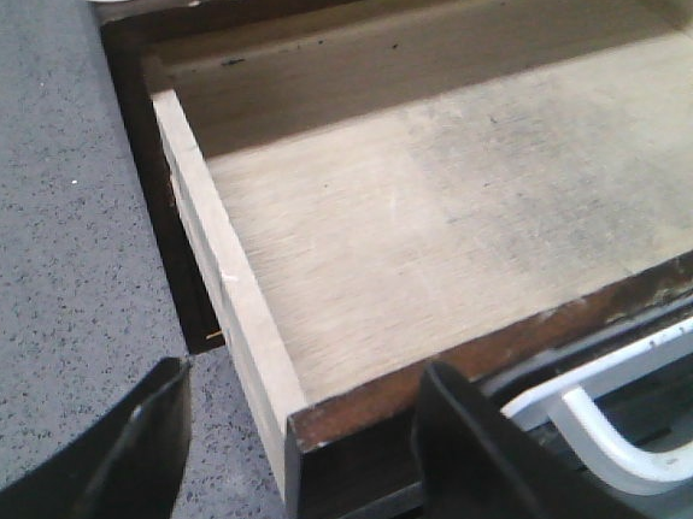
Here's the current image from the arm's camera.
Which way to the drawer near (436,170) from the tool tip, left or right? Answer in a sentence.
The drawer near (436,170) lies to the gripper's right.
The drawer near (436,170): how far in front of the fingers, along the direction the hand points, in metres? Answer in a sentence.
The gripper's remaining advance to be level with the drawer near (436,170) is 0.174 m.
